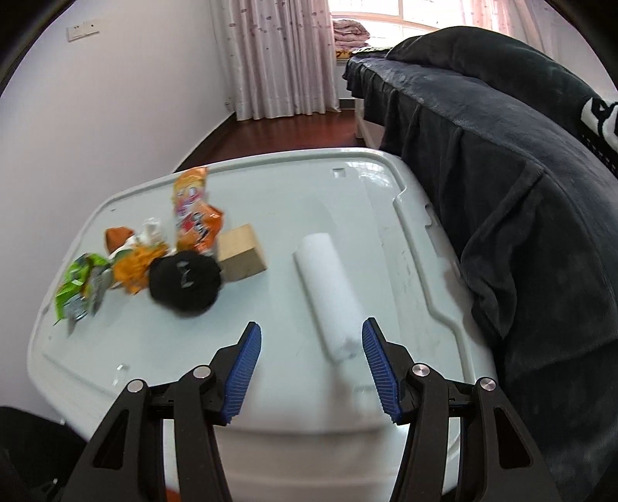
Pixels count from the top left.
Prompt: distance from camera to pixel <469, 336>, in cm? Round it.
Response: Depth: 15 centimeters.

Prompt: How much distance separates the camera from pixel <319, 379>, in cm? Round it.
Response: Its depth is about 16 centimeters.

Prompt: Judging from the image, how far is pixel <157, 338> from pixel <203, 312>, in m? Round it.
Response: Around 0.06 meters.

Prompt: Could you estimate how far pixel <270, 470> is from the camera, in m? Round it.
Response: It's roughly 0.12 meters from the lens.

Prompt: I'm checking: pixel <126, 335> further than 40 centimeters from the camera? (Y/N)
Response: N

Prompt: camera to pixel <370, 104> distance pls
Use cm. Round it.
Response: Roughly 51 centimeters.

